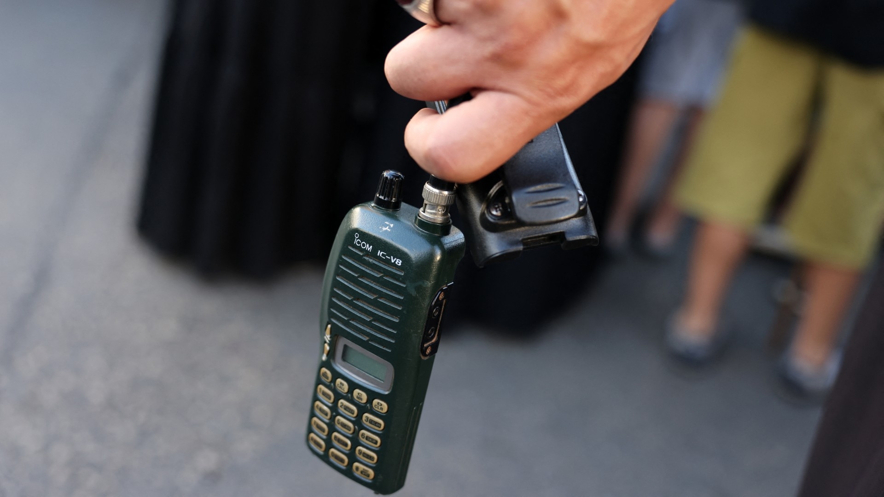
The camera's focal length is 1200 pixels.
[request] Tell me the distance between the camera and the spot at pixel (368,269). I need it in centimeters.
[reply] roughly 52.6cm
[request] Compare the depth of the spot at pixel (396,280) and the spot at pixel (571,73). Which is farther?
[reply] the spot at pixel (396,280)
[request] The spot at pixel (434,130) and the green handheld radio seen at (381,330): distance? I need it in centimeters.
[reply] roughly 11.9cm
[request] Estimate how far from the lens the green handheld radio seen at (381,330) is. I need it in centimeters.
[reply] roughly 52.5cm
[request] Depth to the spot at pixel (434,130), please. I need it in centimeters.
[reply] roughly 43.9cm
